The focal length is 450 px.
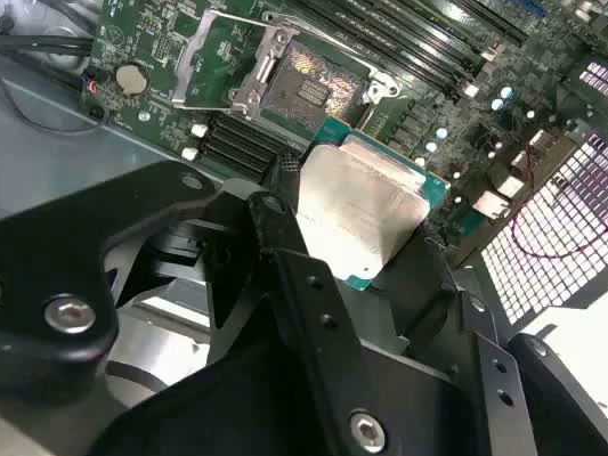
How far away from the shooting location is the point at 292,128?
32.7 centimetres

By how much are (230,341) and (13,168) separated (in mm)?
227

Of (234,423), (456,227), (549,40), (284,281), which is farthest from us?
(456,227)

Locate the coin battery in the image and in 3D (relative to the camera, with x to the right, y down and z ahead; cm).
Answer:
(131,76), at (-11.6, -10.2, 30.9)

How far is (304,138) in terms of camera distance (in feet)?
1.084

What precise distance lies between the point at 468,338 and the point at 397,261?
0.161 ft

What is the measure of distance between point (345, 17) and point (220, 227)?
0.227m

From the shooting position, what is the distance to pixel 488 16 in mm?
274

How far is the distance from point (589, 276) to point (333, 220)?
0.174m

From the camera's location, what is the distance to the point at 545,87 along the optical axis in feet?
0.986

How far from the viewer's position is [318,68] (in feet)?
0.989

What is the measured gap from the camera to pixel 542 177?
304 mm

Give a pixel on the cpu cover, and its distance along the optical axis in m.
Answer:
(204, 65), 0.307 m

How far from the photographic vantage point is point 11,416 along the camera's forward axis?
0.055 m

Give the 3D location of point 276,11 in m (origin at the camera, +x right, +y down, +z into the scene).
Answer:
(-0.017, -0.136, 0.285)

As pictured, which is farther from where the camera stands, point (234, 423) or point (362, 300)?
point (362, 300)

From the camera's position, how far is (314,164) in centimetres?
14.1

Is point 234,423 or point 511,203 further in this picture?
point 511,203

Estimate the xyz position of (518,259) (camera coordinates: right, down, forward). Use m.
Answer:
(0.144, 0.021, 0.296)
